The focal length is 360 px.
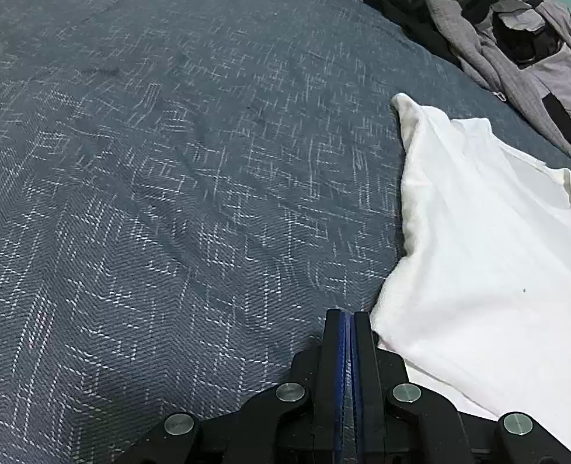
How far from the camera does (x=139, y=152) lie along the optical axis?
0.543ft

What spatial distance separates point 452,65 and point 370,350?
55.8 cm

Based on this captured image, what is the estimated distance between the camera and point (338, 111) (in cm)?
25.5

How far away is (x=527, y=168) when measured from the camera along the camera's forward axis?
13.57 inches

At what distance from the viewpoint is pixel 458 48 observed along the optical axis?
500 mm

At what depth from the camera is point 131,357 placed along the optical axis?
4.37 inches

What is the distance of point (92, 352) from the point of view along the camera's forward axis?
4.18 inches

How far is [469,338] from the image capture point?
0.507ft

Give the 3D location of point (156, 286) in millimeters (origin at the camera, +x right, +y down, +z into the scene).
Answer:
(-50, 21, 130)

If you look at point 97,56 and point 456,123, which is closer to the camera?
point 97,56

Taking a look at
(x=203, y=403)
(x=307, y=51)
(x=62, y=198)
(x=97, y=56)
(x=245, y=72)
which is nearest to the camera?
(x=203, y=403)

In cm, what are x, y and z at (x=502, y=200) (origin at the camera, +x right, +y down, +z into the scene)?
(17.6, -2.5, 25.3)

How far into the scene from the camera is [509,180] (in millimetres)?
294

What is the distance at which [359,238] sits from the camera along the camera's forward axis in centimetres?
18.3

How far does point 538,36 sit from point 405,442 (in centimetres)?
77.8

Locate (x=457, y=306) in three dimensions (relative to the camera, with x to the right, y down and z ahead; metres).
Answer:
(0.085, 0.038, 0.162)

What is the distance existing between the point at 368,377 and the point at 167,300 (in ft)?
0.262

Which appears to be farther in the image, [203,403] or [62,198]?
[62,198]

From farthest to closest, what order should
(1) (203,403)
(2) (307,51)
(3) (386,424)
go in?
(2) (307,51)
(1) (203,403)
(3) (386,424)

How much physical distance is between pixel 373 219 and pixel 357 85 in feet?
0.524

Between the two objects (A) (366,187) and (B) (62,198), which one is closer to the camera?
(B) (62,198)

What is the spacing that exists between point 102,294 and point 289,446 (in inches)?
3.54

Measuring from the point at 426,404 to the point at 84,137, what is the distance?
183 mm
